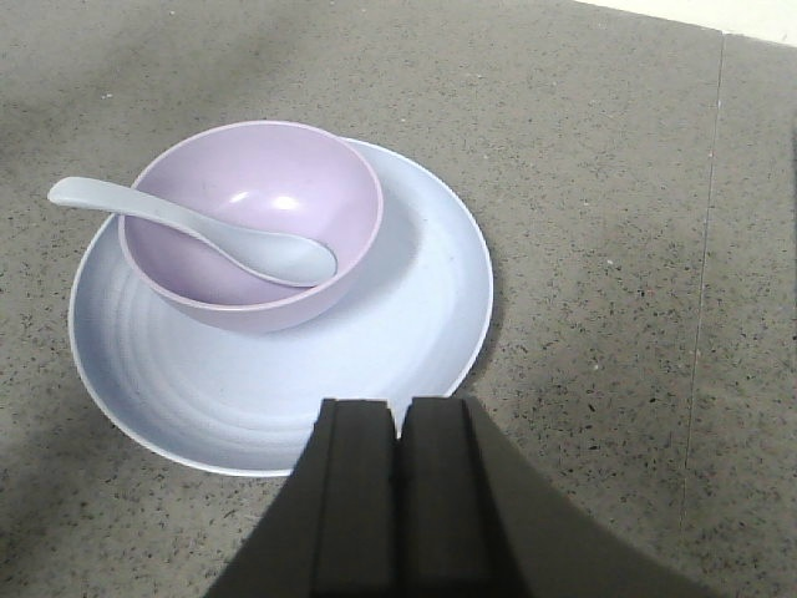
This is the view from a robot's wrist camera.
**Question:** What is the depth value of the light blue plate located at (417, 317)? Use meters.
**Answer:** 0.347

